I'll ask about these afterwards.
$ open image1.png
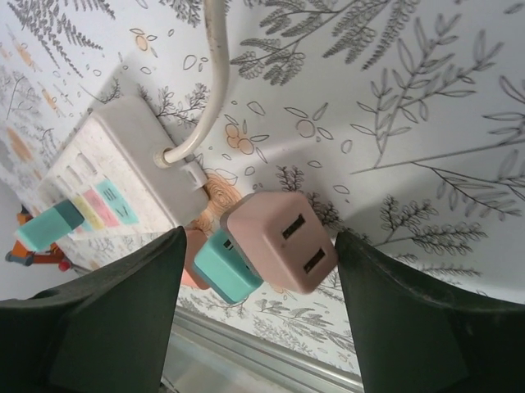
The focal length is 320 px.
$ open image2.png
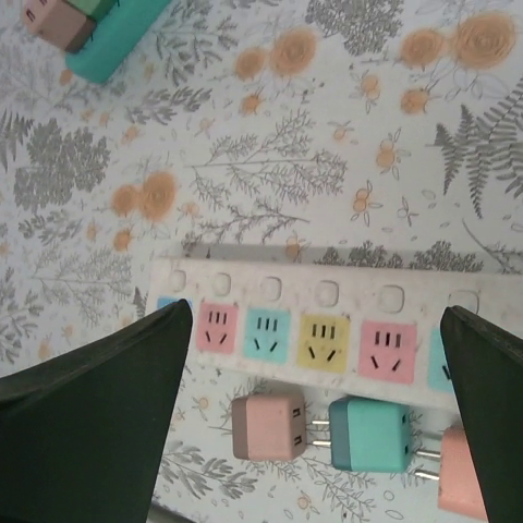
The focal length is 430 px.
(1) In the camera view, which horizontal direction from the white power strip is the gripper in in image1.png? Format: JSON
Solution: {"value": "right"}
